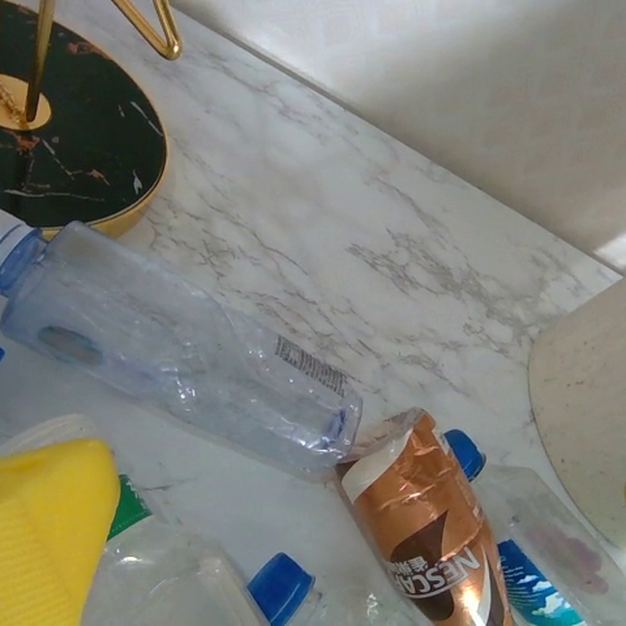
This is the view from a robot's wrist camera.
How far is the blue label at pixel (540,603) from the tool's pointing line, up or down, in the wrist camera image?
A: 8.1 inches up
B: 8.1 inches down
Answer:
B
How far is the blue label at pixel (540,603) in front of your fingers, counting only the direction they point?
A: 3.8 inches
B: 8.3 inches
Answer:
A
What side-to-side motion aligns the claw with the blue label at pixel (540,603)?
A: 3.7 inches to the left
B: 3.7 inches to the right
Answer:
B
